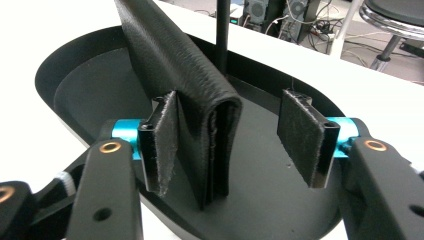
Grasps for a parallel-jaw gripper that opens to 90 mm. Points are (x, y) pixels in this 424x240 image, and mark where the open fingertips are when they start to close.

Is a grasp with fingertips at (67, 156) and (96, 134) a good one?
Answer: Yes

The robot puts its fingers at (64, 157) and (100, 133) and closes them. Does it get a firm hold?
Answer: Yes

